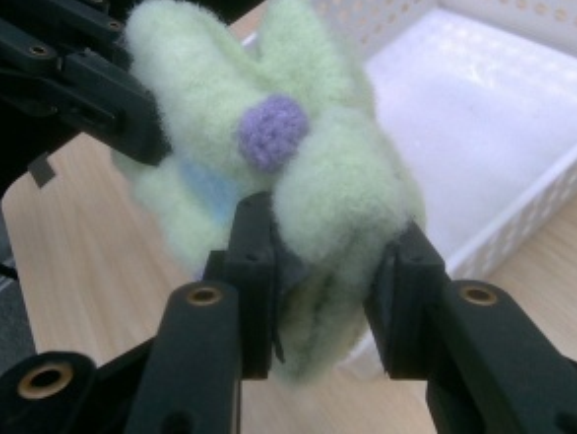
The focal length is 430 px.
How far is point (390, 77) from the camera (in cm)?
34.6
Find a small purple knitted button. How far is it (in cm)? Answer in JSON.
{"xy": [274, 123], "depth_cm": 8.4}
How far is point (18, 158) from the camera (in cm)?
137.6
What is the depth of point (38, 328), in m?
0.323
